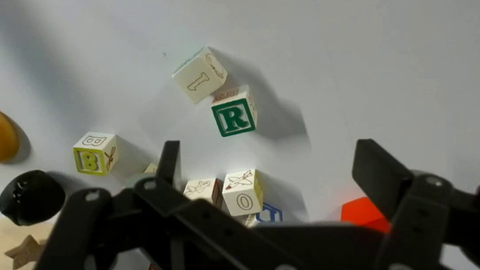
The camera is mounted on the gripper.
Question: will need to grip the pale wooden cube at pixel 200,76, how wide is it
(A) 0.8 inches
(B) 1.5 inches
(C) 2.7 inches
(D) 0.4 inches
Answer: (B)

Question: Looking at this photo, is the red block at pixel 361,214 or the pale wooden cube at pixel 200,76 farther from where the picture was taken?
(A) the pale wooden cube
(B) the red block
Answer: (B)

